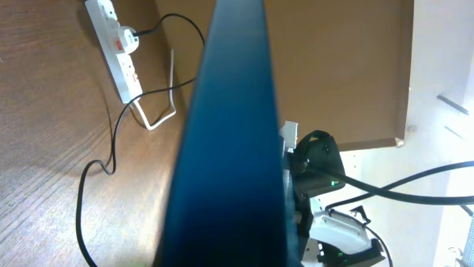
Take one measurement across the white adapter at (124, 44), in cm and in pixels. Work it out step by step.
Physical size ~ 7.1 cm
Endpoints: (103, 53), (138, 40)
Size in pixels = sqrt((138 - 103)**2 + (53 - 40)**2) = 37 px
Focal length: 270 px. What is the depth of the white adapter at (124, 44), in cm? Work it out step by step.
Depth = focal length * physical size / size in pixels = 270 * 7.1 / 37 = 51.8 cm
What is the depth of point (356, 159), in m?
2.920
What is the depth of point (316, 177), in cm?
28.5
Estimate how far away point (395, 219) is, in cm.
295.8
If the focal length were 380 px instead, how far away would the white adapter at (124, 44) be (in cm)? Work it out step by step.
Depth = focal length * physical size / size in pixels = 380 * 7.1 / 37 = 72.9 cm
